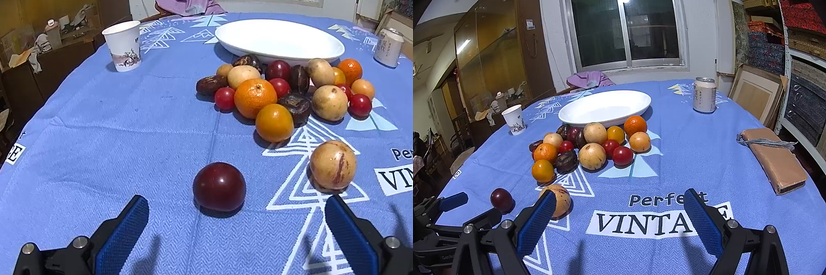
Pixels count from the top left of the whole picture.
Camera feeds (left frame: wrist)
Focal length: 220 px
distance camera the dark red plum at (218, 186)
In inches, please. Return JSON.
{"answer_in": 5.6}
Before I do anything, I need to know how wide the dark red plum at (218, 186) is. In inches, please. Return JSON.
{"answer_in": 1.5}
